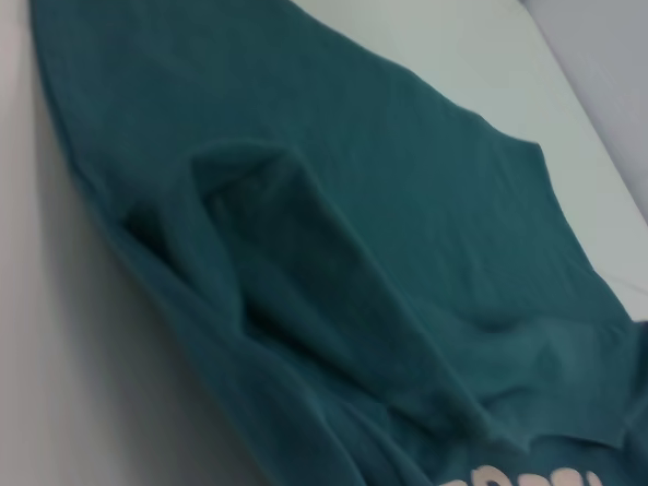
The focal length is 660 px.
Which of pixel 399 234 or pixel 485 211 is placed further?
pixel 485 211

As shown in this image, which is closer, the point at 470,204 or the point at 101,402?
the point at 101,402

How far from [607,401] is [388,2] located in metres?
0.40

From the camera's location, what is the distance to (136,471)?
0.22m

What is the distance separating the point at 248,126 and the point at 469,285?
0.595 feet

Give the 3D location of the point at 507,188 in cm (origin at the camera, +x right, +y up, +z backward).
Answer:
(15.9, 4.7, -58.3)

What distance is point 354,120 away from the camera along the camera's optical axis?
0.46 metres

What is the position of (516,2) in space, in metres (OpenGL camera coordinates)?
(0.293, 0.367, -1.035)

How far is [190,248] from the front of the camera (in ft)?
0.89

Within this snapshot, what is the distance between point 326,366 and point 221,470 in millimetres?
77

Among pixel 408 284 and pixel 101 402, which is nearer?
pixel 101 402

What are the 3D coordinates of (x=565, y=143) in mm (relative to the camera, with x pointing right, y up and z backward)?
(285, 118, -801)

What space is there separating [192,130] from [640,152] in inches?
29.49

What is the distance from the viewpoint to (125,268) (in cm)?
25.6

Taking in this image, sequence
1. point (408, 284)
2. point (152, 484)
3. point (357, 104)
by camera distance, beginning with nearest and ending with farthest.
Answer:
point (152, 484) → point (408, 284) → point (357, 104)

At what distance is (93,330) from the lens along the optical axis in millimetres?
235

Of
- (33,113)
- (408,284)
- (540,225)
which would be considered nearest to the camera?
(33,113)

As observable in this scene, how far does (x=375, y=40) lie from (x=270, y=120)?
0.21 meters

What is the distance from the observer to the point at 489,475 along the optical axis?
33.9cm

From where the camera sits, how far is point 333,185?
397mm

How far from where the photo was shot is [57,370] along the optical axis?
217 millimetres

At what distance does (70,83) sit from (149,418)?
0.15 m

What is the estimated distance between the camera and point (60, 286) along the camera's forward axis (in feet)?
0.77
